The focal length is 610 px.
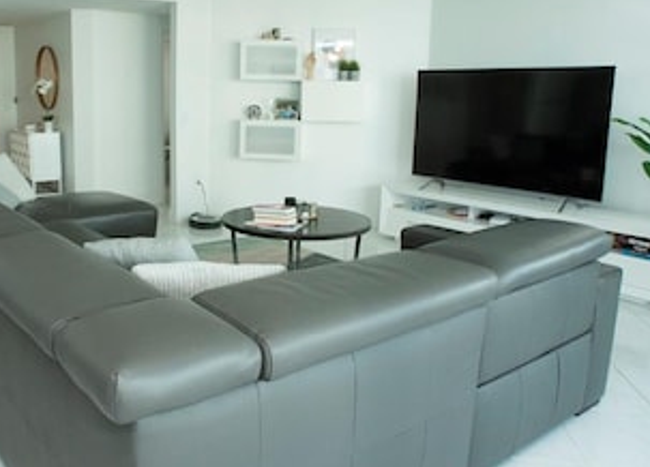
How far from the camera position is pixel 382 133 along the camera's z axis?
19.6ft

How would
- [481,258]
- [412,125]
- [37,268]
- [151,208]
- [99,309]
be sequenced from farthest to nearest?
1. [412,125]
2. [151,208]
3. [481,258]
4. [37,268]
5. [99,309]

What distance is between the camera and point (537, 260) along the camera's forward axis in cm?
215

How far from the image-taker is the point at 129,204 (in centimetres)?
455

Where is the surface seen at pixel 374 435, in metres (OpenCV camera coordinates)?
(0.12, 0.54, 1.70)

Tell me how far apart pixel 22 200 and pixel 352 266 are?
3.68 meters

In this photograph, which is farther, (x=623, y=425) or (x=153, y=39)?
(x=153, y=39)

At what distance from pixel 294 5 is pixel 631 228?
11.6ft

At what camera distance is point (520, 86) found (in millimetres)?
4851

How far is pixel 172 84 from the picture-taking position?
5.93 meters

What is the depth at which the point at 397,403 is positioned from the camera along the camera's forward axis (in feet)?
5.72

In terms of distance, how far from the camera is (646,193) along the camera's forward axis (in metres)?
4.67

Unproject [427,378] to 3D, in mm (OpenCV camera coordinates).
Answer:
(285, 407, 1815)

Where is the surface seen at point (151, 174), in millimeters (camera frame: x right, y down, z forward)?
(-2052, -701, 7002)

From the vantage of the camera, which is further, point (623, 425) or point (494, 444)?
point (623, 425)

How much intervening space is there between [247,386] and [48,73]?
682 cm

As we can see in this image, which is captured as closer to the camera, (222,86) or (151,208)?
(151,208)

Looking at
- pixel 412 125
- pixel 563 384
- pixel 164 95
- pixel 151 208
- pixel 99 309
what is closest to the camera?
pixel 99 309

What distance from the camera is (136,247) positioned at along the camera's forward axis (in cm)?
224

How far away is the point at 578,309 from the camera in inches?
97.2

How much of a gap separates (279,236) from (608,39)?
2941 millimetres

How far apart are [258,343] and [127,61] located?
5942mm

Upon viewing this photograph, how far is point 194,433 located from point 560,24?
4649mm
